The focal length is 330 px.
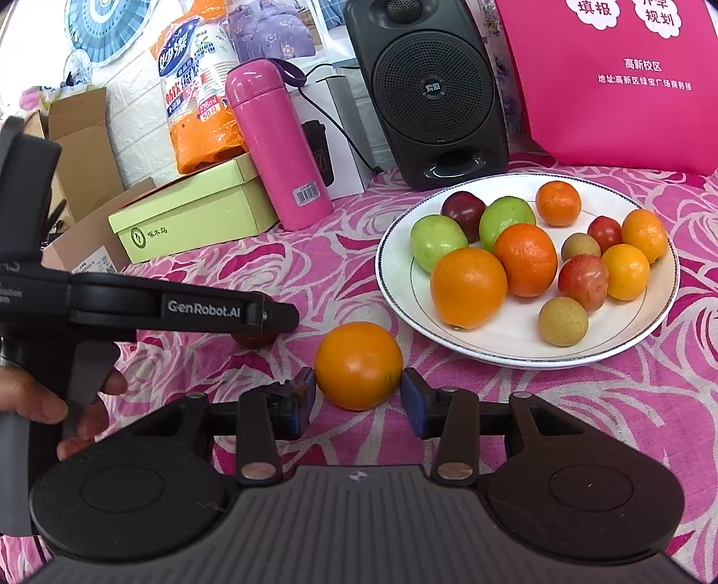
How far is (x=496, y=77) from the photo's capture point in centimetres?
33.5

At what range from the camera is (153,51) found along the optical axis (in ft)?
1.191

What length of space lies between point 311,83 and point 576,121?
0.285 m

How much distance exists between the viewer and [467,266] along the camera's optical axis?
16.4cm

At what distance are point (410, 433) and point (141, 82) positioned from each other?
0.657 metres

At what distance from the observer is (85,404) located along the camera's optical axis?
10.8 cm

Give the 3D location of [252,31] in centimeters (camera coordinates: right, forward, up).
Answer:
(-15.1, 35.2, 37.0)

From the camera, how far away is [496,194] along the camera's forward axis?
0.258 metres

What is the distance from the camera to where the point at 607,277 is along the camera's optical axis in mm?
141

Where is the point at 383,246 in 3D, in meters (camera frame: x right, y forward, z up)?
(0.017, 0.225, 0.030)

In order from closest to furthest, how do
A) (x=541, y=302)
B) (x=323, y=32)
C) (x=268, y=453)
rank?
(x=268, y=453) → (x=541, y=302) → (x=323, y=32)

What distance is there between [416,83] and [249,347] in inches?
10.60

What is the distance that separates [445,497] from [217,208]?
379 millimetres

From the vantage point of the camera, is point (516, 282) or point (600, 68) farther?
point (600, 68)

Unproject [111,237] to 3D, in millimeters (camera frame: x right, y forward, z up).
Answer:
(-419, 449, 92)

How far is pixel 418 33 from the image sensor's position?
0.236 metres

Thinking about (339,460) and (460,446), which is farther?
(339,460)

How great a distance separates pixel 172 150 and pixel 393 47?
44.4 centimetres

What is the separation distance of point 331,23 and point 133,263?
1.517 feet

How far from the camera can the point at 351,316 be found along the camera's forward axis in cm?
21.6

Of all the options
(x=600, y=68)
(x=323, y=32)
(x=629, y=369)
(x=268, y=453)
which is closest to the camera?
(x=268, y=453)

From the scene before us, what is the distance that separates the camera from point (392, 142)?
31.6 cm

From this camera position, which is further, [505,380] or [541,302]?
[541,302]
